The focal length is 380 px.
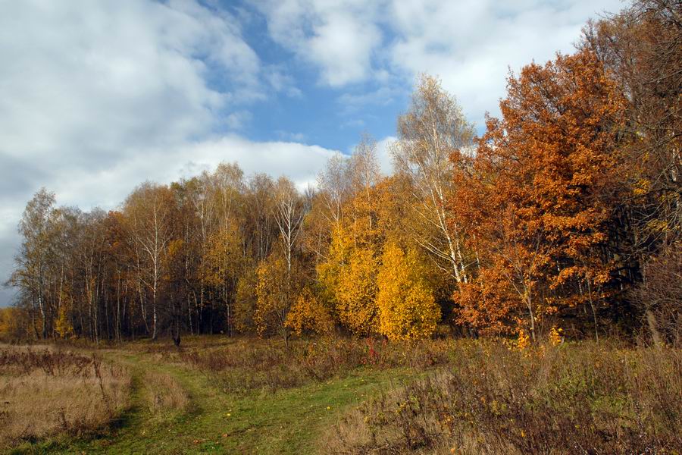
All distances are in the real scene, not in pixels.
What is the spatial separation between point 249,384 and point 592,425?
11908 mm

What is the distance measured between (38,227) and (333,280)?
32395 millimetres

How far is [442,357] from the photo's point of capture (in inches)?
586

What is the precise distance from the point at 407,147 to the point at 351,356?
1233 centimetres

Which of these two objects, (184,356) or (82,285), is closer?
(184,356)

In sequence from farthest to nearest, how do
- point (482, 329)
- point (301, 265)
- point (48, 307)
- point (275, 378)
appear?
point (48, 307), point (301, 265), point (482, 329), point (275, 378)

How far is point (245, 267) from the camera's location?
37.9 m

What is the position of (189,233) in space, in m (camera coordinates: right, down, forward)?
(-17.75, 0.76, 44.94)

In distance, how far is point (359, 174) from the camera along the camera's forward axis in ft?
101

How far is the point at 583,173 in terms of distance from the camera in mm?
15391

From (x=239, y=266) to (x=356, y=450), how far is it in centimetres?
3540

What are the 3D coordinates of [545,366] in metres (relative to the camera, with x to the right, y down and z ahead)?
(3.84, 2.60, 7.17)

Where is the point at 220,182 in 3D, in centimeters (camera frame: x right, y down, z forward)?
(-1438, -537, 4556)

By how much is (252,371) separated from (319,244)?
17253 mm

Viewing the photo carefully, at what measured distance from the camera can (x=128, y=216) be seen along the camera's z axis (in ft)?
144

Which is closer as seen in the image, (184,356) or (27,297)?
(184,356)

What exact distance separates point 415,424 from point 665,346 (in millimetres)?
6522

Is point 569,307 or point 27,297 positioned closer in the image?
point 569,307

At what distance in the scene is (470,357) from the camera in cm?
1170

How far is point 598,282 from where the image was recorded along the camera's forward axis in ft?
49.8

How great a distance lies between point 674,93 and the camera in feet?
33.1

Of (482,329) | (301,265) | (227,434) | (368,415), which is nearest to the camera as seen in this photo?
(368,415)

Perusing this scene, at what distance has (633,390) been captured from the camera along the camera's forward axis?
18.9 ft
